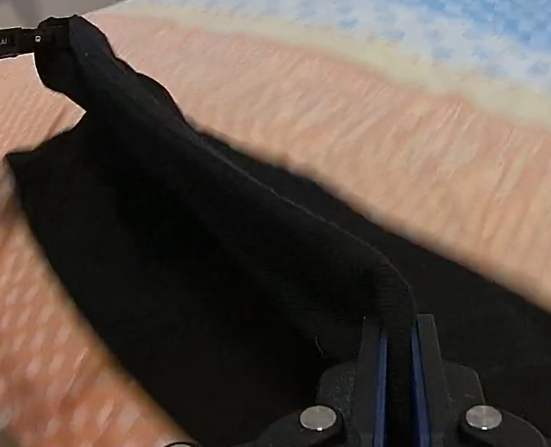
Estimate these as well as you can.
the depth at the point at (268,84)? The point at (268,84) is at a depth of 17.6 inches.
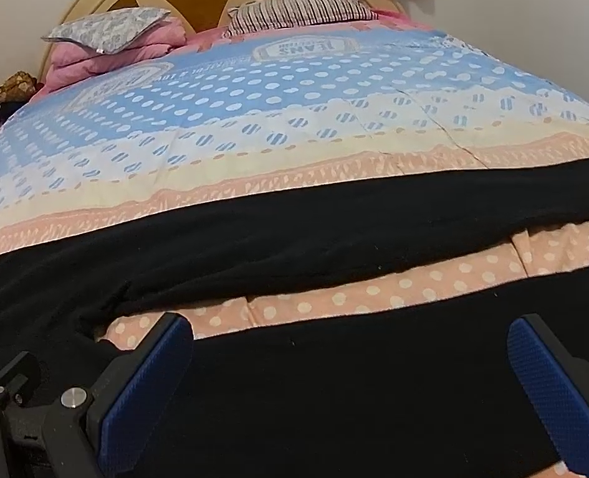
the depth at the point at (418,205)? The point at (418,205) is at a depth of 13.0 inches.
